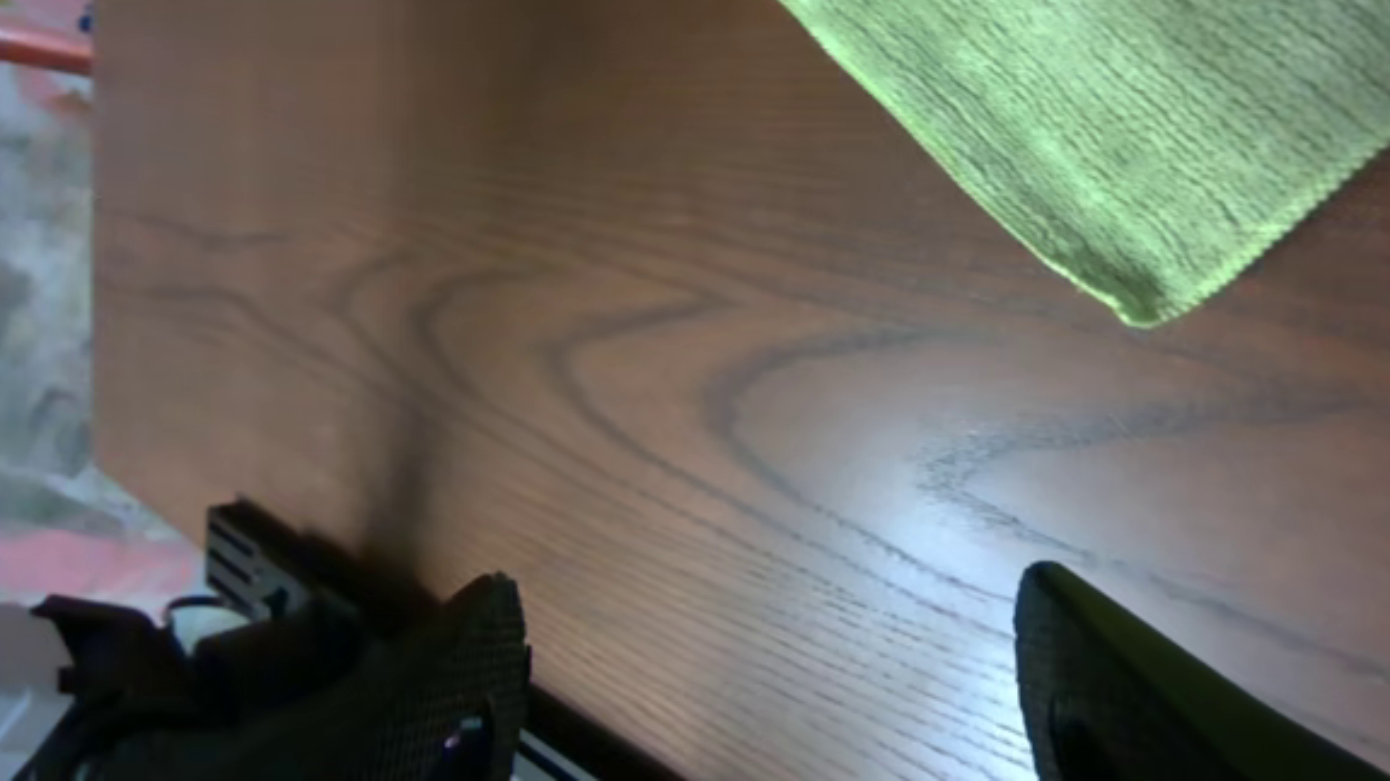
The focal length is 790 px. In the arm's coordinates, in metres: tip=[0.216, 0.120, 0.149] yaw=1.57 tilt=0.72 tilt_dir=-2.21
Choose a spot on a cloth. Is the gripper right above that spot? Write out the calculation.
Cloth: pixel (1151, 68)
Going straight down, the gripper lands at: (1079, 454)
Offset right in the image ≈ 0.022 m
Offset up in the image ≈ 0.101 m
Image right, in the arm's axes = (cos(yaw), sin(yaw)) = (cos(1.57), sin(1.57)) = (0.001, 1.000)
Image up, in the arm's axes = (-sin(yaw), cos(yaw)) = (-1.000, 0.001)
Move = offset right × image right + offset up × image up = 0.022 × (0.001, 1.000) + 0.101 × (-1.000, 0.001) = (-0.101, 0.022) m
Goal = tip + move = (0.216, 0.120) + (-0.101, 0.022) = (0.115, 0.142) m
Length of the move = √((-0.101)² + 0.022²) = 0.103 m
Lined up (within 0.02 m)? 0.103 ≥ 0.02, so no
